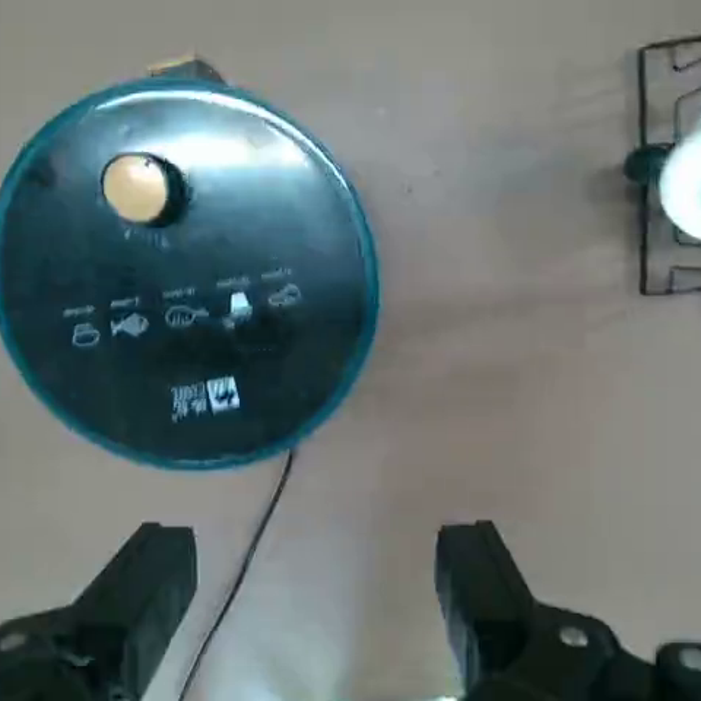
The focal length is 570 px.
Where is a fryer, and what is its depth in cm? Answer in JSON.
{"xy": [186, 276], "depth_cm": 29.7}
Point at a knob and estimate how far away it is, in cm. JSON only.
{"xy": [136, 189], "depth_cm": 26.8}
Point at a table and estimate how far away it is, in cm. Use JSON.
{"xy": [542, 380], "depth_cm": 58.0}
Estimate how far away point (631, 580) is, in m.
0.64
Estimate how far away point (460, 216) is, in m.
0.54
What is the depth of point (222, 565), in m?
0.63
